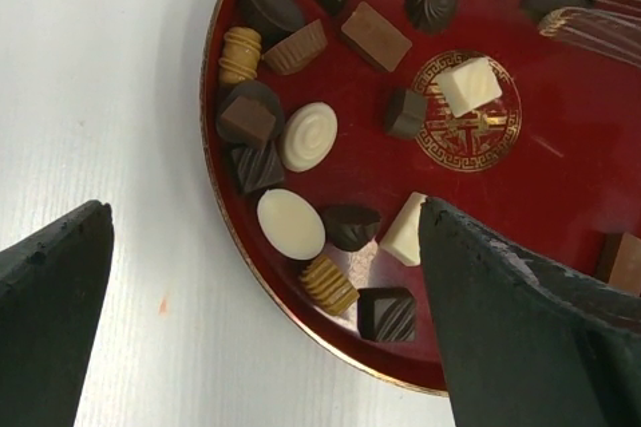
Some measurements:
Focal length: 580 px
The red plate at [617, 150] would end up on which side, left or right, if the picture were turned through 180°?
left
Suppose a robot must pull the gold emblem, not push it, so it ends up further off-centre in the image. Which side of the gold emblem should the gripper hold, left or right?
right
